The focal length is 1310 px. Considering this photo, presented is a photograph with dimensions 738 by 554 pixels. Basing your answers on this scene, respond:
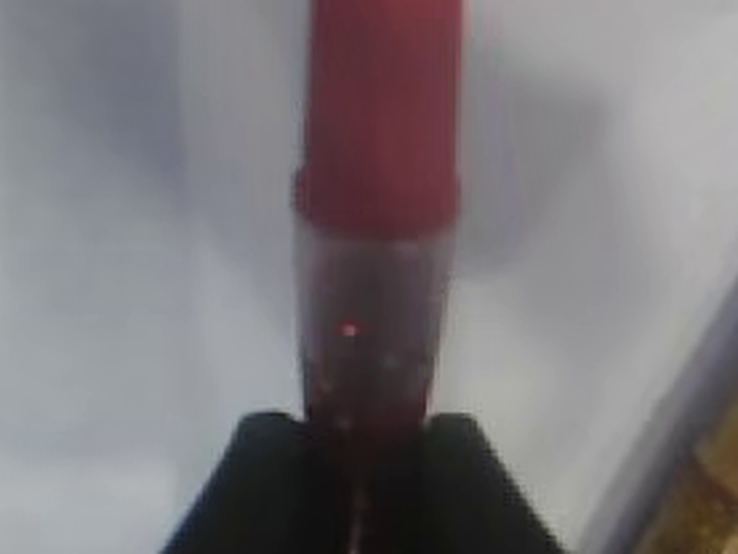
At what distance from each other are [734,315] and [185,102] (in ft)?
0.21

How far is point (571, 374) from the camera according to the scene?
0.483ft

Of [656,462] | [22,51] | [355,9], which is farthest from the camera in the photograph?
[656,462]

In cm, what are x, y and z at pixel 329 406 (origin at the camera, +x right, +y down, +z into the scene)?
(-0.4, 1.1, 11.7)

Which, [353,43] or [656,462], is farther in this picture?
[656,462]

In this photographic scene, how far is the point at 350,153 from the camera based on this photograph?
10.9 centimetres

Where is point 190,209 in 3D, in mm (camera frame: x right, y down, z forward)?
(-19, -7, 136)

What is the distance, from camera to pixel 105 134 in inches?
5.21

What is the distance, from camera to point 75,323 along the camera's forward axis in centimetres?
14.1

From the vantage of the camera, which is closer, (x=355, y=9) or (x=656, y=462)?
(x=355, y=9)

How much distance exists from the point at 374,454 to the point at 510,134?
3.8 cm

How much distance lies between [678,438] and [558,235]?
0.03 metres

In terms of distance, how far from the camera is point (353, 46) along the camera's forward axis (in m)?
0.10

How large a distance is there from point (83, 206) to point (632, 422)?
6.5 centimetres

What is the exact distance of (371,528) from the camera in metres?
0.12

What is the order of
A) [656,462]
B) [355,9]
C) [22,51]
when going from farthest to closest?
[656,462] > [22,51] > [355,9]

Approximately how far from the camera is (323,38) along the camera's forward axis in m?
0.11

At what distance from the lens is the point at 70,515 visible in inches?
5.92

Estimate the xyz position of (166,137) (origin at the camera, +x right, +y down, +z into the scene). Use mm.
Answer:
(-21, -14, 133)

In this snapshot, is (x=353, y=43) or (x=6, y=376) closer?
(x=353, y=43)

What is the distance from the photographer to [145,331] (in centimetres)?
14.2

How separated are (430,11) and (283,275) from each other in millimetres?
43

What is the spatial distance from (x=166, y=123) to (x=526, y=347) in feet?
0.15
